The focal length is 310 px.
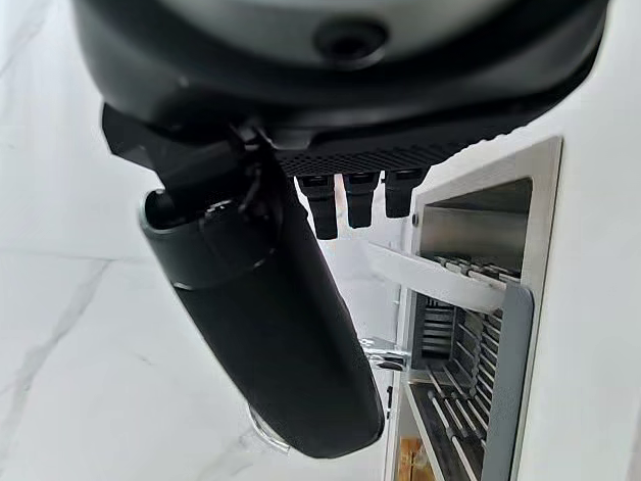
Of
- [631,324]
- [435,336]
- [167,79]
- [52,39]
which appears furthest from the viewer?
[52,39]

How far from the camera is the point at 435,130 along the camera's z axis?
61 millimetres

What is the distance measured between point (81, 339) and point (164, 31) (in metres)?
0.881

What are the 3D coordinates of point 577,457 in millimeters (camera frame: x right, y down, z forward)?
(139, 118, 162)

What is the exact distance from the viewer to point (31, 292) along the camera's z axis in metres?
0.699

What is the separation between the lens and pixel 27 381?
0.708 m

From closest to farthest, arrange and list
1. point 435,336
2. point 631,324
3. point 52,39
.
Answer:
point 631,324 < point 435,336 < point 52,39

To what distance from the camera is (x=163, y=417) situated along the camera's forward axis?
27.55 inches

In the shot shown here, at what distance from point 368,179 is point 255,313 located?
85 millimetres

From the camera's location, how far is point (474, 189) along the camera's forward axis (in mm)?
340

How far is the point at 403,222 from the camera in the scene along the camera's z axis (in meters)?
0.661

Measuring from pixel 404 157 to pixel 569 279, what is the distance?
17.2 centimetres

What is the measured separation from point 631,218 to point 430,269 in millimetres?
156

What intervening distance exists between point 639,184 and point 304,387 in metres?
0.181

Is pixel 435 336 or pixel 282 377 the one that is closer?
pixel 282 377

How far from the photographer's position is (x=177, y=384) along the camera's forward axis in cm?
69.5

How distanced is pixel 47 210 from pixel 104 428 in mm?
519

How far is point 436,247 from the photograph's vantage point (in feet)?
1.650

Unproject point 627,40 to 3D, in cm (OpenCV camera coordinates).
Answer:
(15.7, -10.3, 15.8)

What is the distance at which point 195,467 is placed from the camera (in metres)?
0.702

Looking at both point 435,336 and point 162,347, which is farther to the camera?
point 162,347

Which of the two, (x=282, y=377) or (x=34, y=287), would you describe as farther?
(x=34, y=287)

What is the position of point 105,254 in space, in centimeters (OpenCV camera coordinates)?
(-48.3, 3.3, 68.9)
